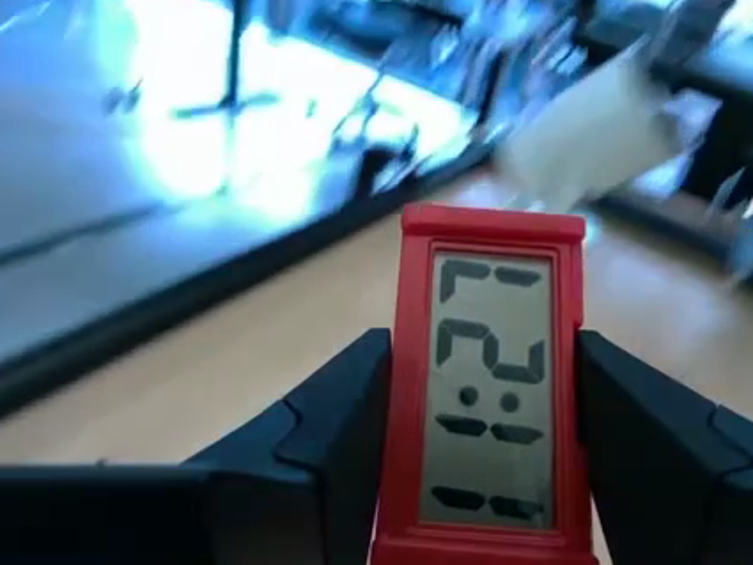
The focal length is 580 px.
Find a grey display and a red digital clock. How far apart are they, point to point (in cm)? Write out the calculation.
Grey display: pixel (486, 452), depth ≈ 9.3 cm
Red digital clock: pixel (482, 495), depth ≈ 9.1 cm
Difference in the image plane ≈ 0.6 cm
Depth difference = 9.3 − 9.1 = 0.2 cm
Straight-line distance = √(difference in the image plane² + depth difference²) = √(0.6² + 0.2²) = 0.6 cm
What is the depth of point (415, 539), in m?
0.087
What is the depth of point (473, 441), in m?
0.094
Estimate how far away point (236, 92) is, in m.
3.082
